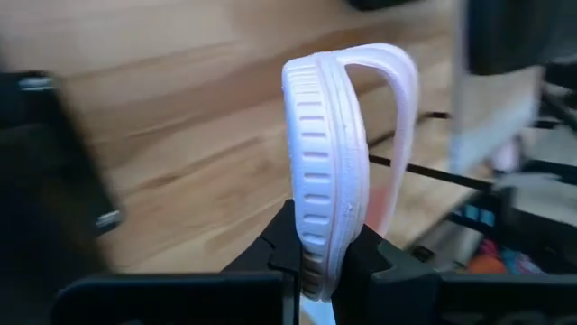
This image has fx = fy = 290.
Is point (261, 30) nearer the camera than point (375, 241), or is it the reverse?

Point (375, 241).

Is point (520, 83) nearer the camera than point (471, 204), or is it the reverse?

Point (520, 83).

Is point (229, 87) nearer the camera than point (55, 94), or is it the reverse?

Point (55, 94).

